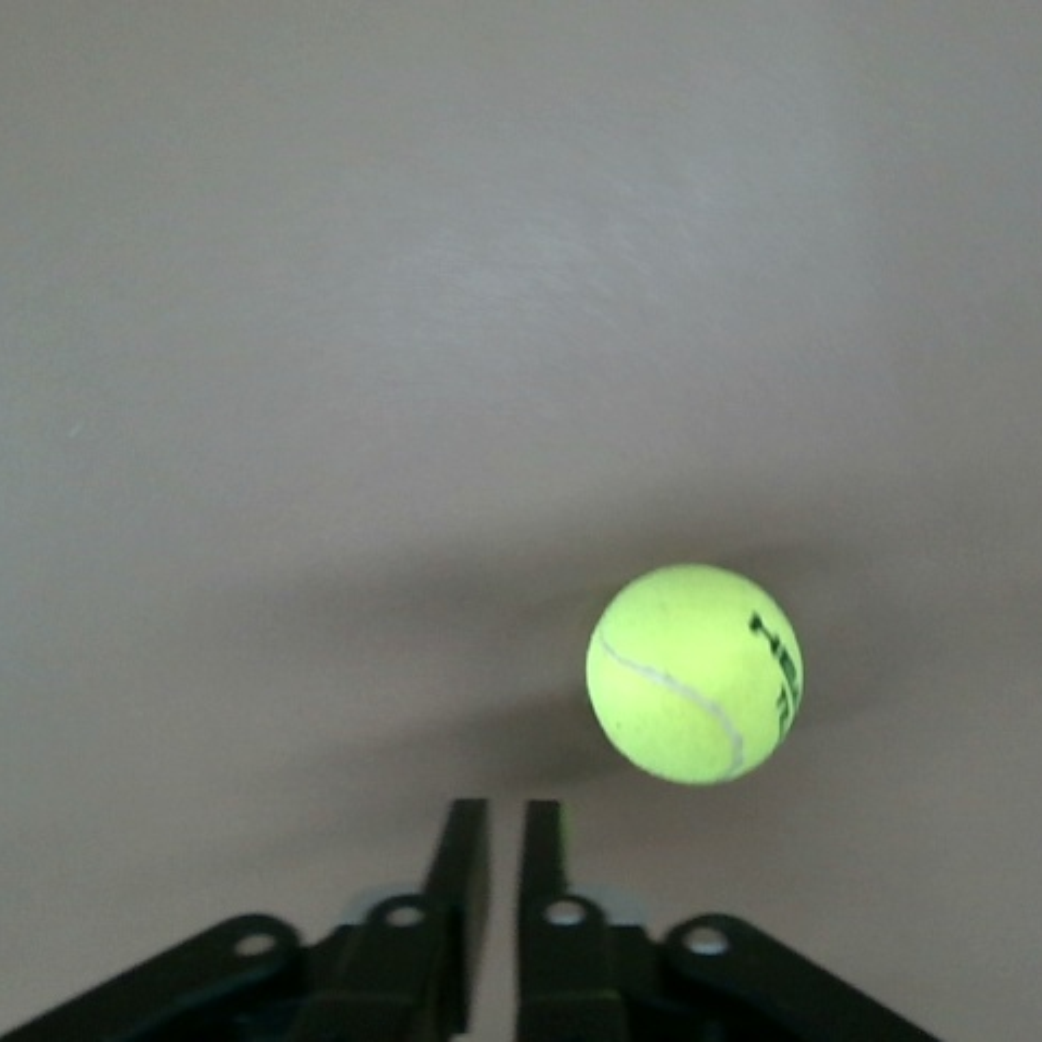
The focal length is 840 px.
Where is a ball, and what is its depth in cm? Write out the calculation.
Position in the image: (697, 676)
Edge pixels: (585, 675), (804, 675)
Size in the image = 804 − 585 = 219 px
Real size ≈ 6.6 cm
Depth = focal length × real size ÷ size in the image = 840 × 6.6 ÷ 219 = 25.3 cm
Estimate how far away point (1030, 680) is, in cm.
28.9
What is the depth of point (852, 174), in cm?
26.6
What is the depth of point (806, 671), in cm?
29.1
